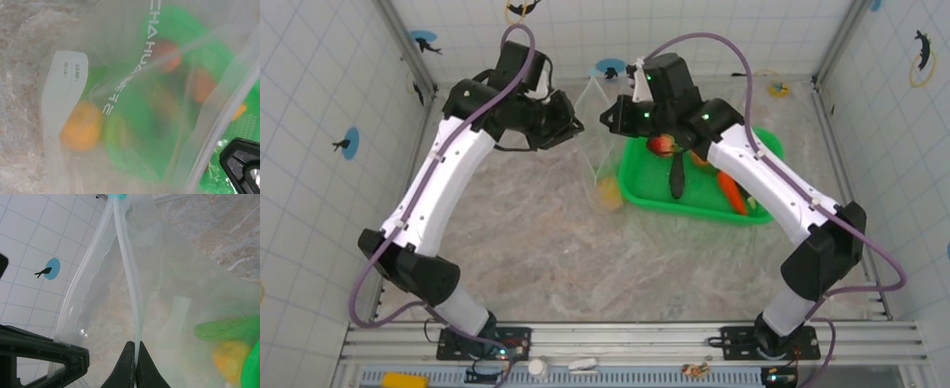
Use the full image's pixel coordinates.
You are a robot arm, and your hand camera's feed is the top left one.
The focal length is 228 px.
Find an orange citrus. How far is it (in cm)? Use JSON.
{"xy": [80, 125], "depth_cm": 32.8}
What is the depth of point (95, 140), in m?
0.338
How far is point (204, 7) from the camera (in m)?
0.386
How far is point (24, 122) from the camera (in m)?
0.325
